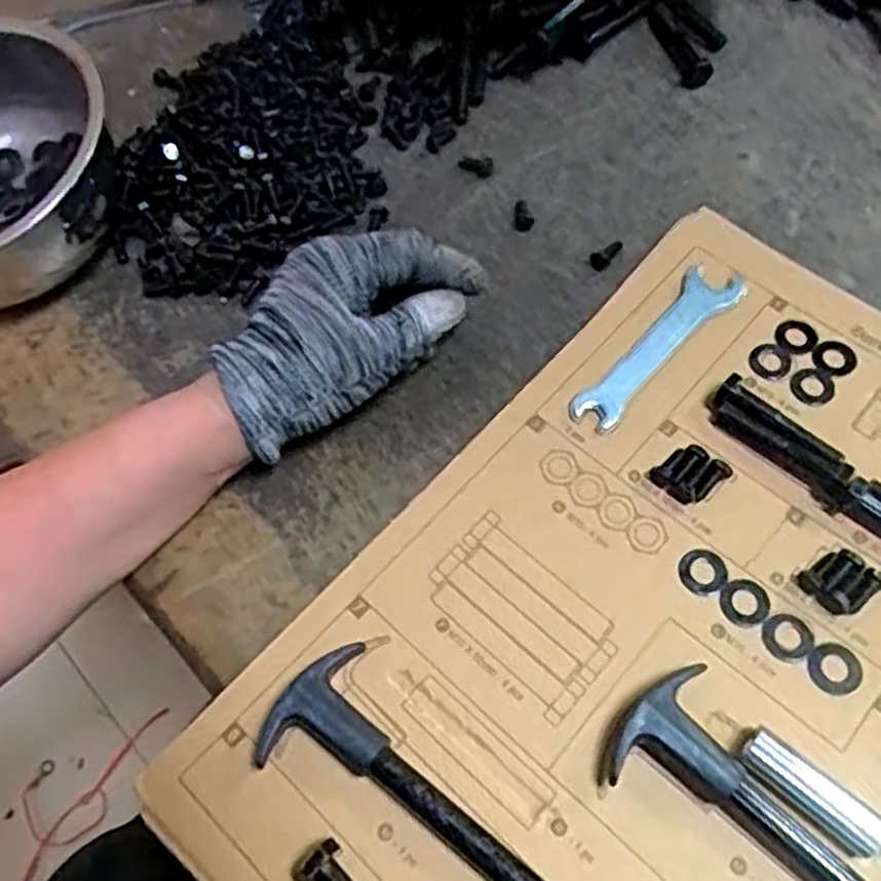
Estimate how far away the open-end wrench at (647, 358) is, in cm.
38.2
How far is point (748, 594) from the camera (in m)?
0.32
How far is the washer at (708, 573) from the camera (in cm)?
32.8
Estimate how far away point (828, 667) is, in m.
0.30
